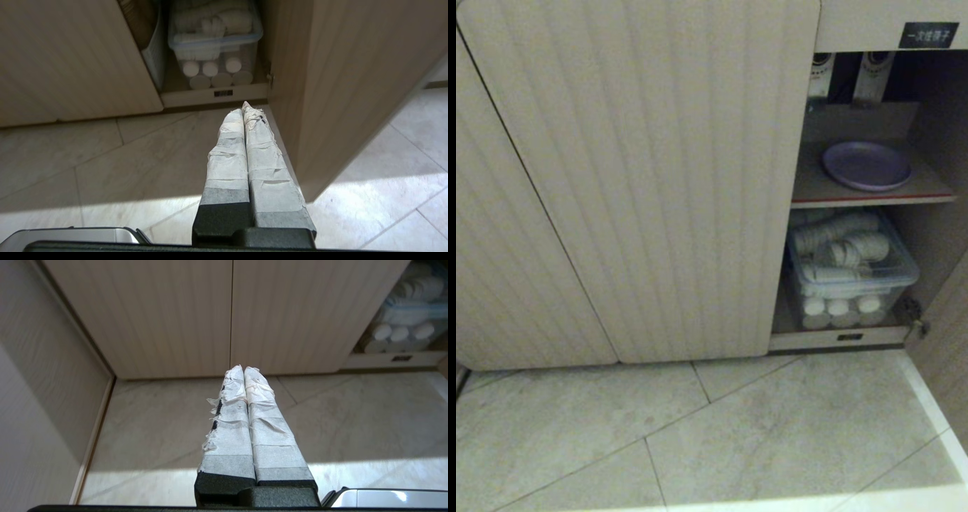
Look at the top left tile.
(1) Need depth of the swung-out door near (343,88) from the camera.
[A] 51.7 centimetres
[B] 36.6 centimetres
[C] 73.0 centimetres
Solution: B
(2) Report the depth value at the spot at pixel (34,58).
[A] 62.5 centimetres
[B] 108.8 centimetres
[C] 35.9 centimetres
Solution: A
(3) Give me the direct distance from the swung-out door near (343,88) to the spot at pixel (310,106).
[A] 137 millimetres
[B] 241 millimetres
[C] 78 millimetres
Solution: A
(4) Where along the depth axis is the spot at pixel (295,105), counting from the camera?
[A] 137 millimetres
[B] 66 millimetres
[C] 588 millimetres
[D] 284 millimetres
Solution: C
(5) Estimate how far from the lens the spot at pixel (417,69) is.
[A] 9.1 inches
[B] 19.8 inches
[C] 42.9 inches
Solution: A
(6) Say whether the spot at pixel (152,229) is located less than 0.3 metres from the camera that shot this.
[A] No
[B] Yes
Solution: A
